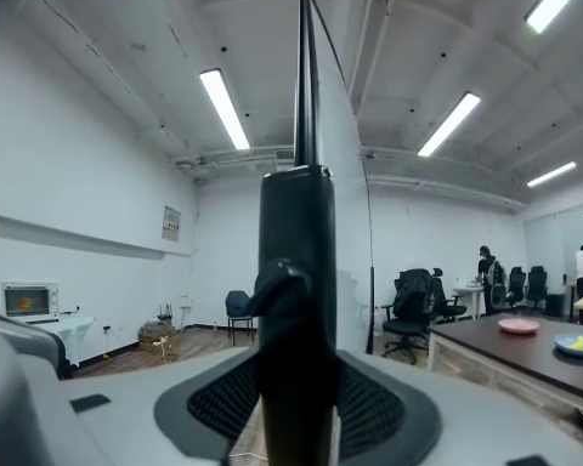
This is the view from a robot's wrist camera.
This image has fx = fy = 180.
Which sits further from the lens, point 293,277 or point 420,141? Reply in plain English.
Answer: Point 420,141 is the more distant one.
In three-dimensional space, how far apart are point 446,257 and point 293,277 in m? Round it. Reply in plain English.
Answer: 4.3 meters
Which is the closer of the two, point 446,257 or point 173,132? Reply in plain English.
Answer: Point 173,132, it seems.
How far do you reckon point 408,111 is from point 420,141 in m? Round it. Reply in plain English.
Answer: Roughly 0.9 meters in a straight line.
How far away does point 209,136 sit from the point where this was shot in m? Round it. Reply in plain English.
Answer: It's about 2.8 meters away.
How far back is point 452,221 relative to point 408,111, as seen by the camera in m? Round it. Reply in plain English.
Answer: 0.8 meters, approximately.
